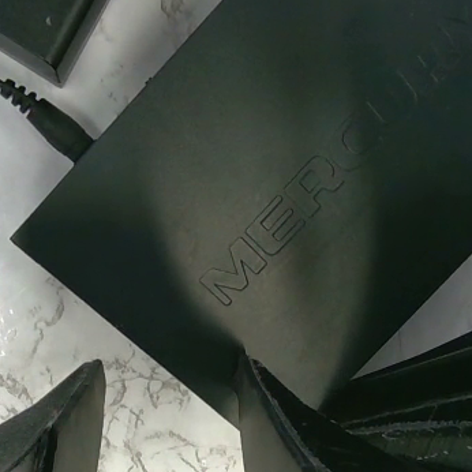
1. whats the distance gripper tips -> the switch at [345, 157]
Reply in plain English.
I estimate 0.075 m.
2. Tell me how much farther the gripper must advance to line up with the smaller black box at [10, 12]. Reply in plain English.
Around 0.037 m to go.
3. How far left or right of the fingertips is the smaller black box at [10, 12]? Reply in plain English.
It comes to 0.033 m to the left.
